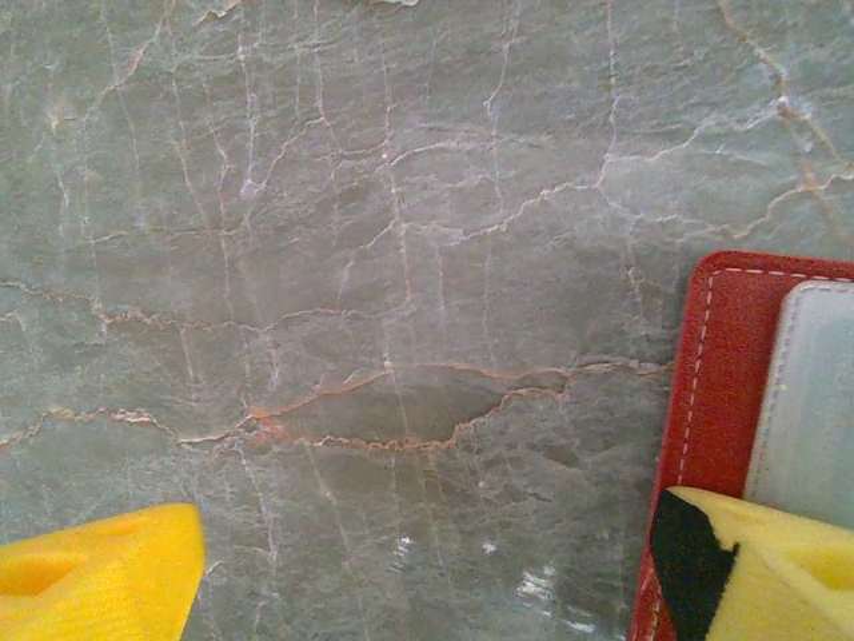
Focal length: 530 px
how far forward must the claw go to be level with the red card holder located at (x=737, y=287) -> It's 0.5 in.
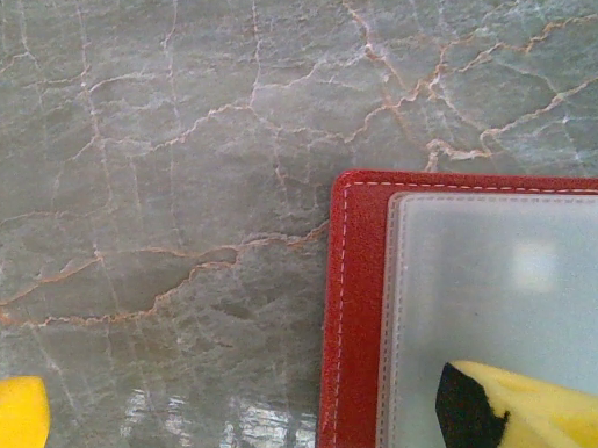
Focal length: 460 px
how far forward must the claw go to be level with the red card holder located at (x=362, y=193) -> It's 1.2 in.
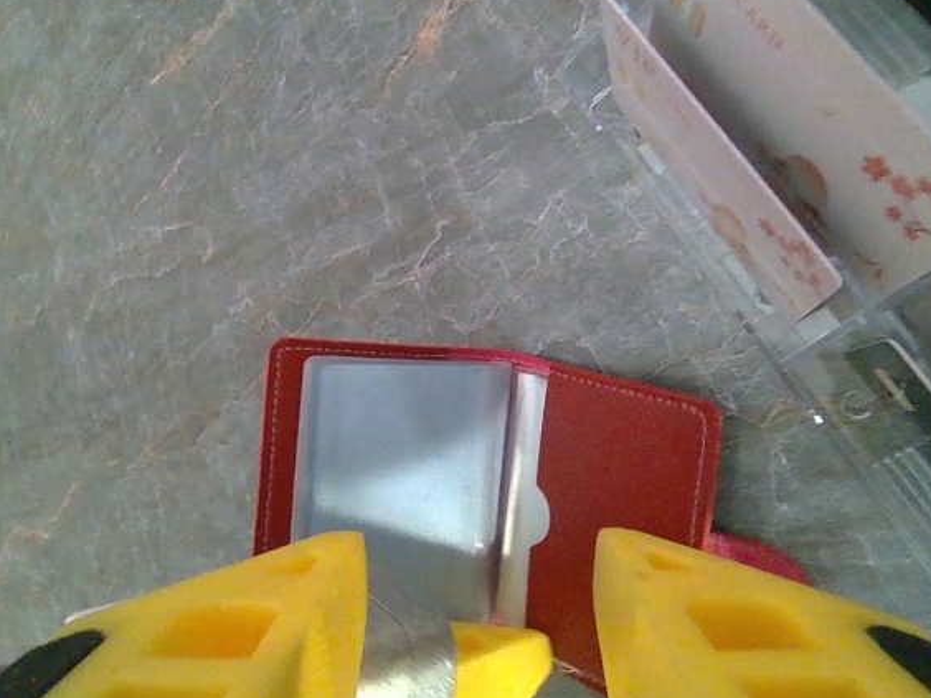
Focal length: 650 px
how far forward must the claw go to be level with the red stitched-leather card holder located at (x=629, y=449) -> It's 3.5 in.
